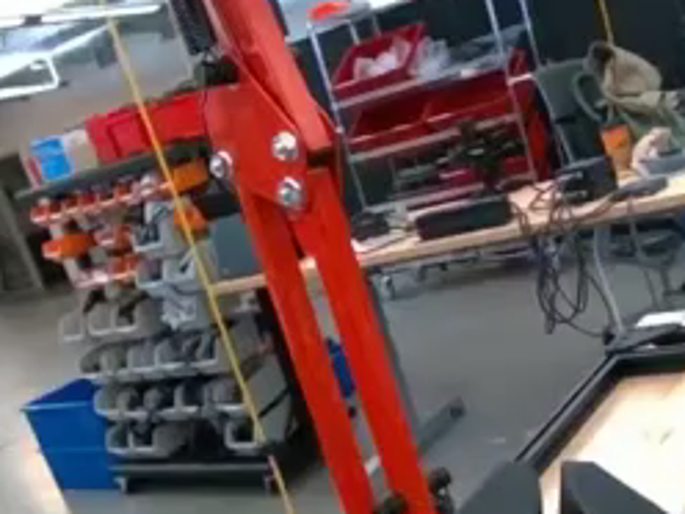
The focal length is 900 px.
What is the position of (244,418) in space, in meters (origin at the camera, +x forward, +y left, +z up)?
(3.095, 0.328, -0.556)

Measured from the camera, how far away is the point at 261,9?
282mm

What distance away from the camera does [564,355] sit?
355.9cm

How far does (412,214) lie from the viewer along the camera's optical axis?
266.9cm

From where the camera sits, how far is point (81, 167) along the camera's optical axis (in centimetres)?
322.8

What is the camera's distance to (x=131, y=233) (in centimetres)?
319.2

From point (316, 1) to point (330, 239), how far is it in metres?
5.730

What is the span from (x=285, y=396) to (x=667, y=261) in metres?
1.431

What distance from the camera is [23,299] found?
642.2 centimetres

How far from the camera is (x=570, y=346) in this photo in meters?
3.611

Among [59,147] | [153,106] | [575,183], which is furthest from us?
[59,147]

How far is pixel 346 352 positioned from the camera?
0.948 feet

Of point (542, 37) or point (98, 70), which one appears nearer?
point (542, 37)

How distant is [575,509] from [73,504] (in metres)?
3.812

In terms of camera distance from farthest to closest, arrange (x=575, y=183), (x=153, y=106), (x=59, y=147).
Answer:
(x=59, y=147)
(x=153, y=106)
(x=575, y=183)

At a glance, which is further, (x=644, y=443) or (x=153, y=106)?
(x=153, y=106)

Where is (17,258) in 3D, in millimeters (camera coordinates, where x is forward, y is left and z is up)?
(6386, 2150, -30)

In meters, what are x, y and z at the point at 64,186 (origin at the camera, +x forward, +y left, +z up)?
(3.330, 0.954, 0.235)

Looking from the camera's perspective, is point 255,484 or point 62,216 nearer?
point 255,484

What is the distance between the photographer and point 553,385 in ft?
10.649

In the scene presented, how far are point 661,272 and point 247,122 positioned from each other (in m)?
3.062

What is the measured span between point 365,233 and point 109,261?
110.3cm

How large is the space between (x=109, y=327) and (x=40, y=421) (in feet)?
2.363
